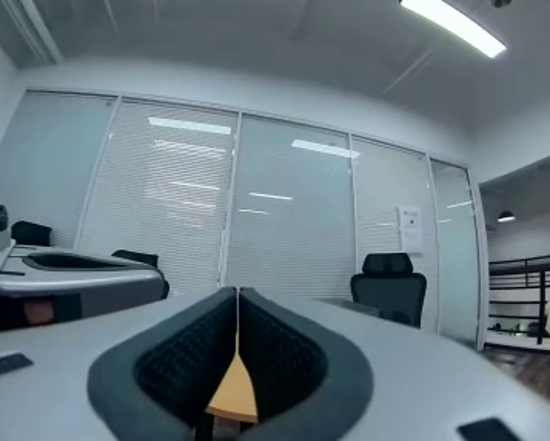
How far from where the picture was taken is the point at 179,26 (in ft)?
5.849

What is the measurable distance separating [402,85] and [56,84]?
3977 millimetres

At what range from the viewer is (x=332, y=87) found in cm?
219.5

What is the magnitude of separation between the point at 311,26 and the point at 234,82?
4.005 feet

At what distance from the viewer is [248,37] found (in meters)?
2.002

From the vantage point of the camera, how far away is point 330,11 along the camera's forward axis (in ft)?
6.094

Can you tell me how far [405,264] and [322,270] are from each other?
61.6 cm

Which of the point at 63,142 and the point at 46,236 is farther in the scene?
the point at 63,142

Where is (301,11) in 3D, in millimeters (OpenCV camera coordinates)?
(352, -2170, 1861)

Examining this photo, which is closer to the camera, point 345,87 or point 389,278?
point 389,278

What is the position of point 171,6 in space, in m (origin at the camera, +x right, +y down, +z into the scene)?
(-1.084, -2.308, 1.710)

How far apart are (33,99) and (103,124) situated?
90.3 cm

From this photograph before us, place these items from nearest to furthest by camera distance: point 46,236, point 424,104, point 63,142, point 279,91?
point 46,236, point 63,142, point 279,91, point 424,104

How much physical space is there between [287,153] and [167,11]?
6.957 ft

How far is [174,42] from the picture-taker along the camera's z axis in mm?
1751

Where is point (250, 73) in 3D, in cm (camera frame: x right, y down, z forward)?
(-21.1, -141.2, 194.2)

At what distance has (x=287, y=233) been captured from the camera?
1824 mm

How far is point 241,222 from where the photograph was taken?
5.688ft

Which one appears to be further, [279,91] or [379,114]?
[379,114]

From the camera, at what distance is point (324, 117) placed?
209.6 centimetres

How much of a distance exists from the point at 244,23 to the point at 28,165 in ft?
8.616

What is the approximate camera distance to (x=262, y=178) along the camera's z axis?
1833 millimetres

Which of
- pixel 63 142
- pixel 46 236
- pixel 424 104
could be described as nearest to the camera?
pixel 46 236
